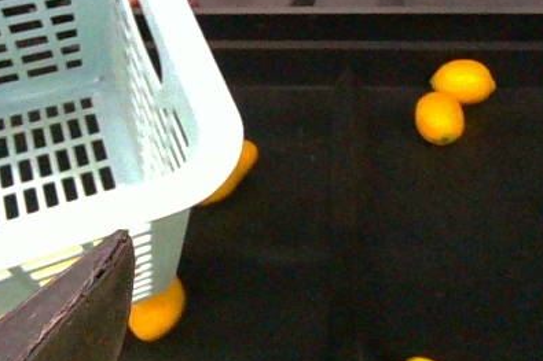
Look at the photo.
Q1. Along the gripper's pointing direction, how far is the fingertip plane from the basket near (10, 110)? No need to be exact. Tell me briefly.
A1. 32 cm.

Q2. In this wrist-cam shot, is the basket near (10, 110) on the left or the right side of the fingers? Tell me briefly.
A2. My answer: left.

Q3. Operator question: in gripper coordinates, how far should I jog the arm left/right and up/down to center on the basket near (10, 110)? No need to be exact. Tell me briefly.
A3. Go 26 cm left and 14 cm down.

